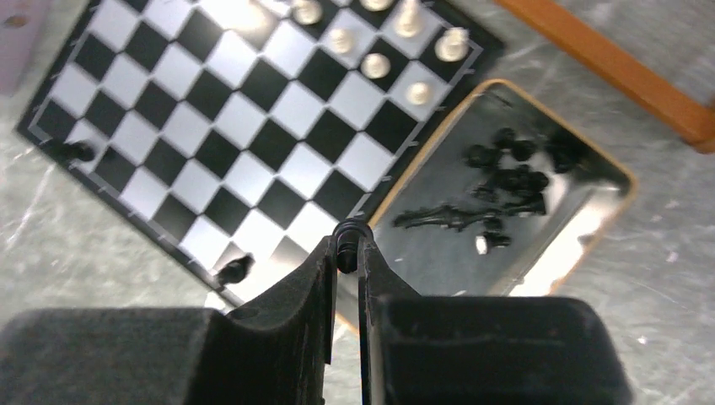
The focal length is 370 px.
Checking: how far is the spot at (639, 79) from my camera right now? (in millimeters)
Estimated at 238 millimetres.
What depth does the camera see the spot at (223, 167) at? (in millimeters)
It's about 283 millimetres away.
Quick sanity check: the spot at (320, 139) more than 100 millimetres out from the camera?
Yes
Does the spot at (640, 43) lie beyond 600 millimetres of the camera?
No
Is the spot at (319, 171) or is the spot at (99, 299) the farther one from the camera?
The spot at (99, 299) is the more distant one.
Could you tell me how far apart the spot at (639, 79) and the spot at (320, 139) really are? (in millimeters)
Around 219 millimetres, point to point.
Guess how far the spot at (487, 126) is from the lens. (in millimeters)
Somewhere near 272 millimetres.
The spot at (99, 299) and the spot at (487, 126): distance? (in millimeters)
About 365 millimetres, straight-line.
